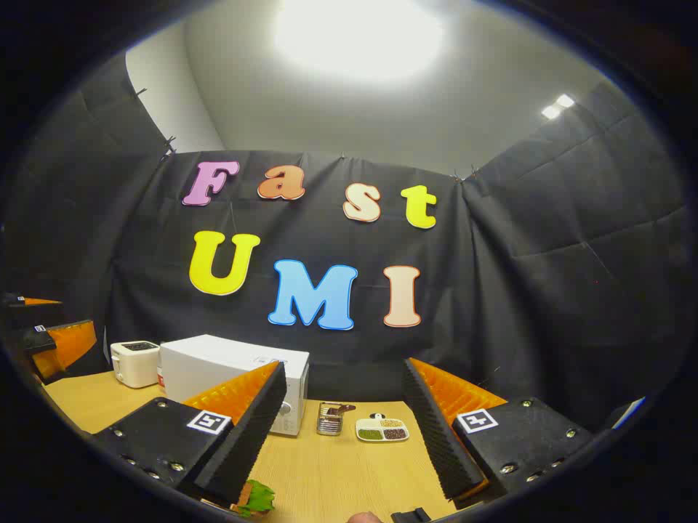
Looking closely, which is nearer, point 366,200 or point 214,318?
point 214,318

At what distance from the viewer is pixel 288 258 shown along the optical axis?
0.961 m

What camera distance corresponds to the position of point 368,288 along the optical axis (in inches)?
38.40

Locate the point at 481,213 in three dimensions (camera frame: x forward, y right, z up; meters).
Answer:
(1.039, 0.680, 0.285)

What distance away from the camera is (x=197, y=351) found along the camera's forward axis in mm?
507

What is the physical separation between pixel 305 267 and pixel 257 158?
75.4 centimetres

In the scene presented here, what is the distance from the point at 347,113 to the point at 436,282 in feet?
7.322

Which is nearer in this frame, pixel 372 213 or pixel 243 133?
pixel 372 213

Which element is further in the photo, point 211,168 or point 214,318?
point 211,168

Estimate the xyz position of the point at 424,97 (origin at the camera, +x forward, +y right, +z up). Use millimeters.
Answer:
(1672, 751, 1840)

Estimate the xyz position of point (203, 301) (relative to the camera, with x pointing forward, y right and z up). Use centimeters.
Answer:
(83.0, -60.7, -18.8)

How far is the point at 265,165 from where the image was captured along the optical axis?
1089mm

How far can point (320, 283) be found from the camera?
950 mm

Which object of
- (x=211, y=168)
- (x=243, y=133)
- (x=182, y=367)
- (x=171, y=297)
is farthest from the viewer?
(x=243, y=133)

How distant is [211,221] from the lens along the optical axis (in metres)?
0.942

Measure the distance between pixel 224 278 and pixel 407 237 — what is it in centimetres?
85.3

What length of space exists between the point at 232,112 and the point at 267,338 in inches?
109.02

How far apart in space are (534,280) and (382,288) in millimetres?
648

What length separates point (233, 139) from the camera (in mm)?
2379

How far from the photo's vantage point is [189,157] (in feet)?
3.366

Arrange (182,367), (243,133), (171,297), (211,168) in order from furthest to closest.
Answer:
(243,133) > (211,168) > (171,297) > (182,367)

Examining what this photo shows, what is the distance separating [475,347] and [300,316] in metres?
0.779

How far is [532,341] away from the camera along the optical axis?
25.57 inches
